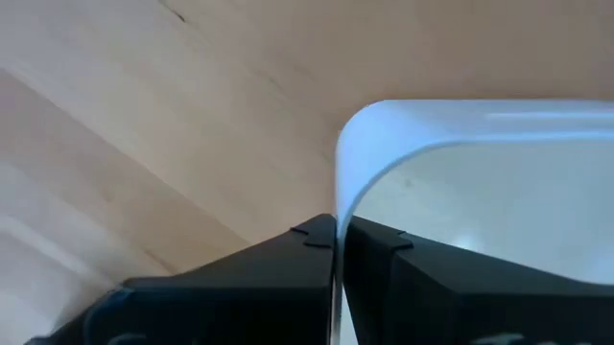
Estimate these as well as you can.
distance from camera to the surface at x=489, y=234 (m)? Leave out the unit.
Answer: 0.164
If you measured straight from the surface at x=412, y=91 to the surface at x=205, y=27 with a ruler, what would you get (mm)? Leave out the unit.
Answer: 99
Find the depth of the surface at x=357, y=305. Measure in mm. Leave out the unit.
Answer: 83
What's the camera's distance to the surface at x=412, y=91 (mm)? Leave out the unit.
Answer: 142
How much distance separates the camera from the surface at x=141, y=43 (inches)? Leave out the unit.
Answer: 5.8
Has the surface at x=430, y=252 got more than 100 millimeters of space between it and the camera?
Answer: No
